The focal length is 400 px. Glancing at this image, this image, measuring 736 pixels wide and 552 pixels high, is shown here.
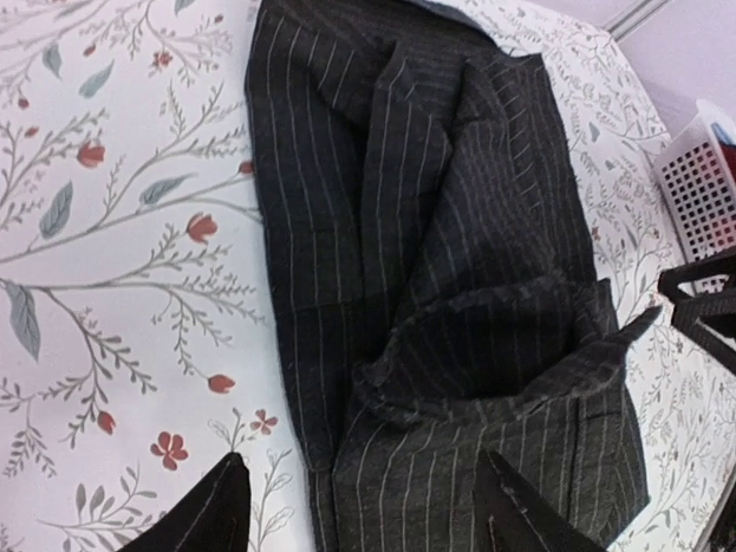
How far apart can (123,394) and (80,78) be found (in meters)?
0.175

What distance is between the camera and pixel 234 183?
0.639 ft

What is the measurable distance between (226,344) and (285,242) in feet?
0.180

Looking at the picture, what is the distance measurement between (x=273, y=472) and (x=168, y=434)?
5.1 centimetres

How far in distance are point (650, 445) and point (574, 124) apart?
0.315 m

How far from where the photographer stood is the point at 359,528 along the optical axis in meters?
0.156

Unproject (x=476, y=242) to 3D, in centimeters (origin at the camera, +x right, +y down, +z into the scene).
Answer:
(5.8, -1.7, 20.8)

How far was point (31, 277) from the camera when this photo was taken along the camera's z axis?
0.142m

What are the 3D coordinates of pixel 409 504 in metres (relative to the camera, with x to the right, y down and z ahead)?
(0.019, 0.101, 0.159)

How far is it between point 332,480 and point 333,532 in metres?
0.028

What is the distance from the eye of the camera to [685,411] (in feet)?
1.063

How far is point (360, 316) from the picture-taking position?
0.619ft

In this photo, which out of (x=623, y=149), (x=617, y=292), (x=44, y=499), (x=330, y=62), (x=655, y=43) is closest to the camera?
(x=44, y=499)

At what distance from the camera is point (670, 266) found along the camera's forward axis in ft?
1.203

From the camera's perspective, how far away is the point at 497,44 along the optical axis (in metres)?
0.331

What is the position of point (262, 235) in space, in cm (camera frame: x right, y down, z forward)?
(-5.2, -2.0, 19.4)

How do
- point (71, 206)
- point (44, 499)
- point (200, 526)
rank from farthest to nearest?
point (71, 206) → point (44, 499) → point (200, 526)

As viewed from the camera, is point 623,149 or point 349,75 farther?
point 623,149

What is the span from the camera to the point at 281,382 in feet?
0.592

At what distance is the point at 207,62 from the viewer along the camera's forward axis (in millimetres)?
205

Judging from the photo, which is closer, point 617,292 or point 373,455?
point 373,455

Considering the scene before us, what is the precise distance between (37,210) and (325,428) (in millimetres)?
174
